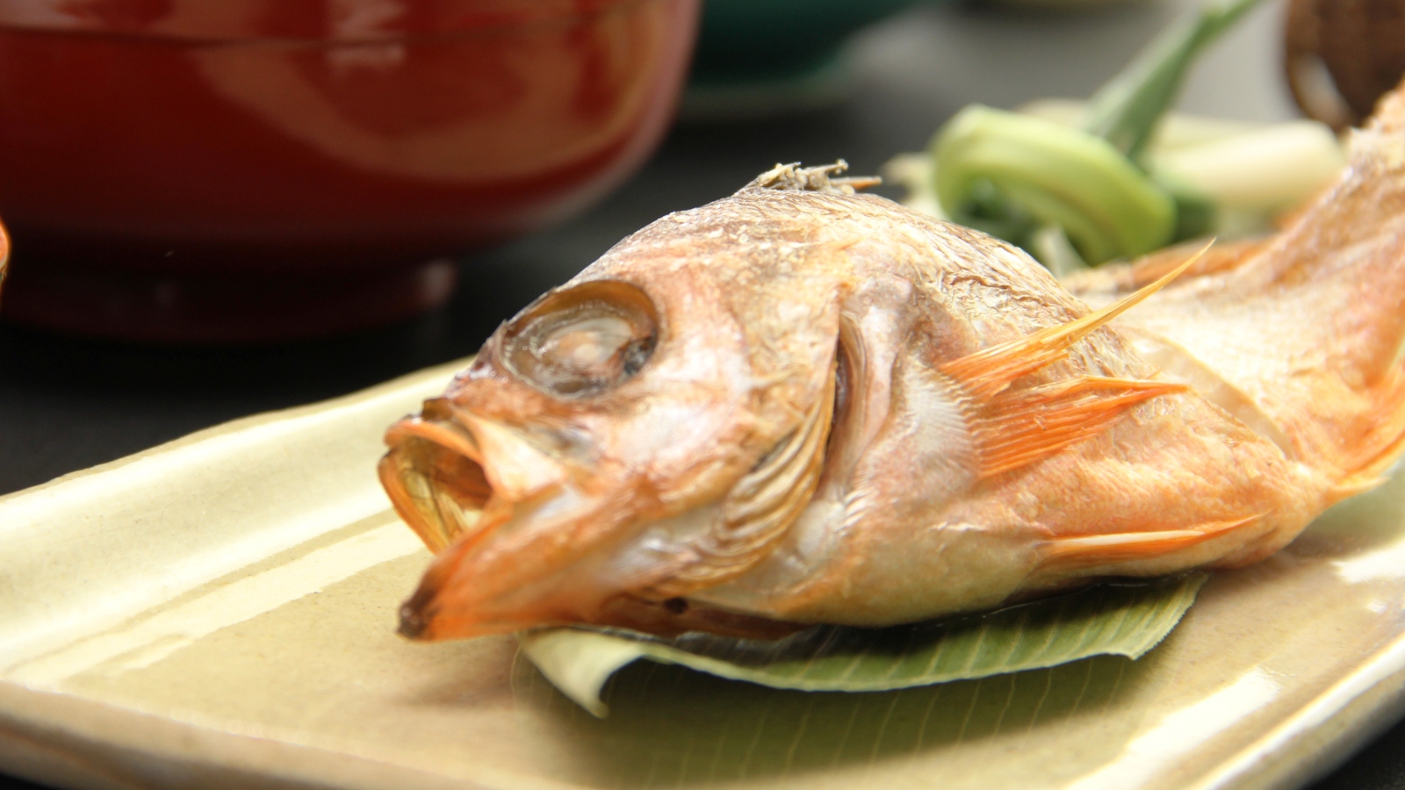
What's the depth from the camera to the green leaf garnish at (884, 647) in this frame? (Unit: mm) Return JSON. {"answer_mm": 350}
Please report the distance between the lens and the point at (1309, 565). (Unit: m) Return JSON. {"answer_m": 0.395}
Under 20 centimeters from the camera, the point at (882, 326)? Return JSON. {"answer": false}
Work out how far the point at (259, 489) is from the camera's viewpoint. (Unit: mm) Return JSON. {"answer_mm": 404}
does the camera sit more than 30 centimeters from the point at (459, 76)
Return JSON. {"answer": true}
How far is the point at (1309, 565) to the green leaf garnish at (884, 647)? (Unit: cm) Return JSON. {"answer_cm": 9.3}
